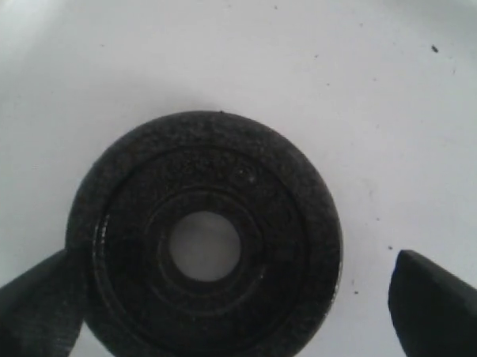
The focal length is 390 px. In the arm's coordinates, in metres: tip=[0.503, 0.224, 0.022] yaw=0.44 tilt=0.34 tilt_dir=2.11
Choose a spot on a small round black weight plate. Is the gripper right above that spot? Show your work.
Small round black weight plate: at (257, 198)
Going straight down, the gripper lands at: (239, 265)
Error right in the picture ≈ 0.006 m
Error up in the picture ≈ 0.023 m
Picture right, in the arm's axes = (cos(yaw), sin(yaw)) = (cos(0.44), sin(0.44)) = (0.905, 0.426)
Picture up, in the arm's axes = (-sin(yaw), cos(yaw)) = (-0.426, 0.905)
Move = error right · picture right + error up · picture up = 0.006 · (0.905, 0.426) + 0.023 · (-0.426, 0.905) = (-0.004, 0.023) m
Goal = tip + move = (0.503, 0.224) + (-0.004, 0.023) = (0.499, 0.247) m
Length of the move = √((-0.004)² + 0.023²) = 0.023 m
Lined up (within 0.02 m)? 0.023 ≥ 0.02, so no
